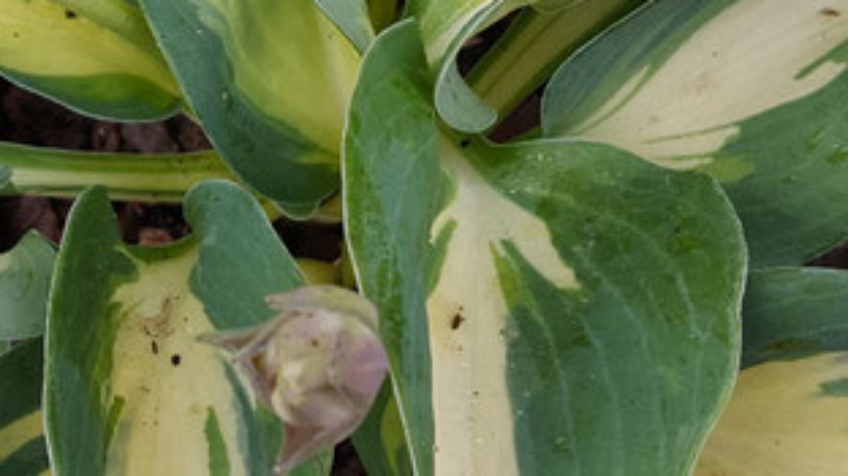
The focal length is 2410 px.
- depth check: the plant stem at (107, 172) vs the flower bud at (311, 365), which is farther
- The plant stem.
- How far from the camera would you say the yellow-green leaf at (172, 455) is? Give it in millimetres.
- 446 mm.
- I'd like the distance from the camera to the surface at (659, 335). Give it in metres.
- 0.42 m.
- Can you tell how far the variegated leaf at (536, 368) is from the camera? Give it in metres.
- 0.42 m.
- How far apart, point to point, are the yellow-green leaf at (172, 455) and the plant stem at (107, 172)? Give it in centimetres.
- 8 cm.
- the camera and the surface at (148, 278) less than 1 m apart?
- Yes.
